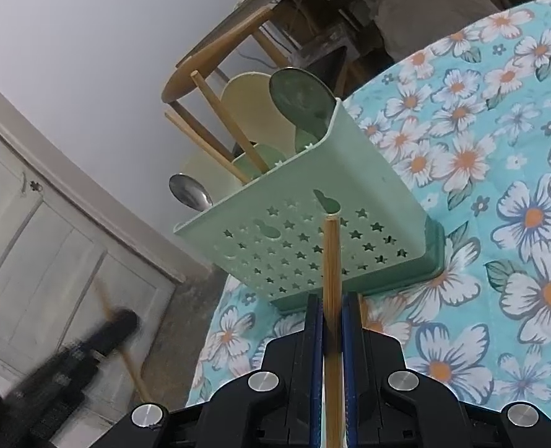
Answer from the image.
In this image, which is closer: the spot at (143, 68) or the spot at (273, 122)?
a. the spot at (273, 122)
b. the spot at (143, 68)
a.
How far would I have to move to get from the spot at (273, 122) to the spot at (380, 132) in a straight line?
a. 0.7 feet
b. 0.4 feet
a.
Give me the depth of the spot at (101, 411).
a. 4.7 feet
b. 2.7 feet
a.
